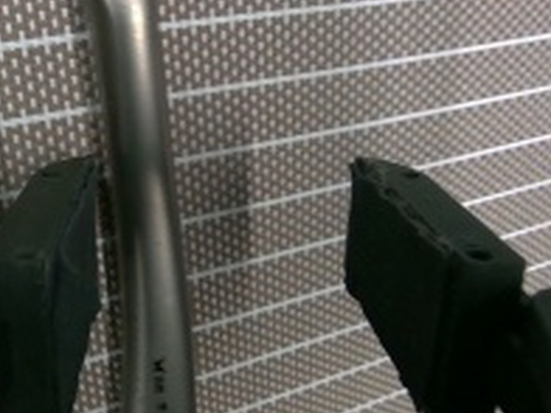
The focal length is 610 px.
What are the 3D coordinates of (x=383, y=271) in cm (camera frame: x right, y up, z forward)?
(1.5, -0.9, 8.9)

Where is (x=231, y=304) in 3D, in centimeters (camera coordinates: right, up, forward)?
(-1.0, -2.1, 13.3)

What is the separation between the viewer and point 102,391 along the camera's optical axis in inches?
4.93

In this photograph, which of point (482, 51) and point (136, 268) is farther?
point (482, 51)

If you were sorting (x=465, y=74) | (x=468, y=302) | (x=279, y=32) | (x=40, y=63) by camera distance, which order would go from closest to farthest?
(x=468, y=302)
(x=40, y=63)
(x=279, y=32)
(x=465, y=74)

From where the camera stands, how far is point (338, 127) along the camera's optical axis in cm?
13.1

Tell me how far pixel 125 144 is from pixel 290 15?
0.04m

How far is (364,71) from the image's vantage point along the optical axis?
129mm

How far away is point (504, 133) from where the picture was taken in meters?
0.16

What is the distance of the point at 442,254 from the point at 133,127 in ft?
0.18

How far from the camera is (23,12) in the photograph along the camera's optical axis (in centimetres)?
9.1

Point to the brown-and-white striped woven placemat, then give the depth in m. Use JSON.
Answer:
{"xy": [454, 15], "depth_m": 0.136}

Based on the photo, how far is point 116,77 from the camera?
0.10 meters

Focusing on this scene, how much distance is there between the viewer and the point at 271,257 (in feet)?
0.44

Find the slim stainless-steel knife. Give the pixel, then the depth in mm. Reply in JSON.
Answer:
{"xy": [141, 181], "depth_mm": 108}

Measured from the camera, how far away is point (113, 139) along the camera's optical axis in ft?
0.34

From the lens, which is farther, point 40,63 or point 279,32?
point 279,32

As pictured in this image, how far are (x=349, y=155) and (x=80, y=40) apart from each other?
0.06 meters

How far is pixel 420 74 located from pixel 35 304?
0.10m
